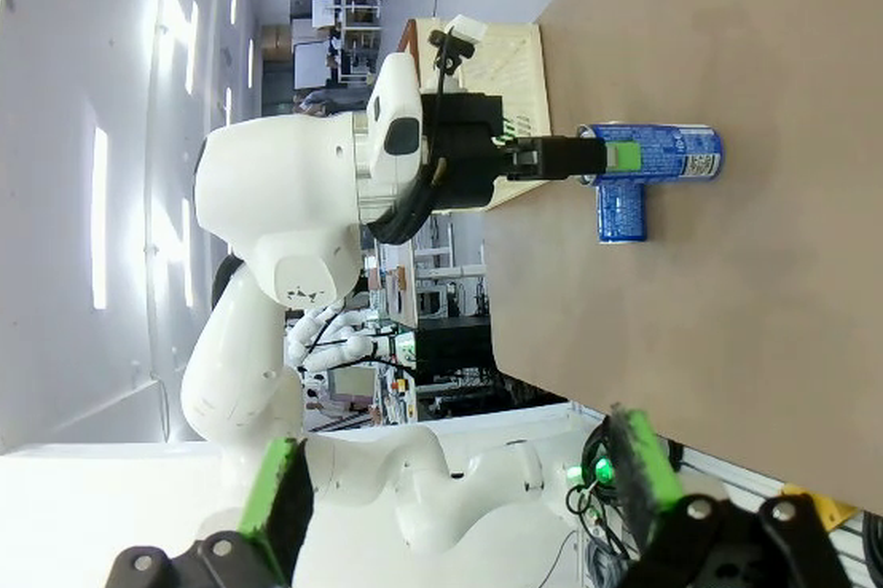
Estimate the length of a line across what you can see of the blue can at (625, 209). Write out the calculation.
True span ≈ 5.1 cm
Opposite edges: (598, 210), (644, 209)
Span in the image = √((644 − 598)² + (210 − 209)²) = 46 px
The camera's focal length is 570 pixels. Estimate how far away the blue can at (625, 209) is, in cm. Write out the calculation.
Depth = focal length × true span ÷ span in the image = 570 × 5.1 ÷ 46 = 63.2 cm
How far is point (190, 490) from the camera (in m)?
1.524
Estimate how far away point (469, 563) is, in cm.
122.6
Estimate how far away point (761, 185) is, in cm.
44.0
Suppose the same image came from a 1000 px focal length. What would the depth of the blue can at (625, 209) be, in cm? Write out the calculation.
Depth = focal length × true span ÷ span in the image = 1000 × 5.1 ÷ 46 = 110.9 cm
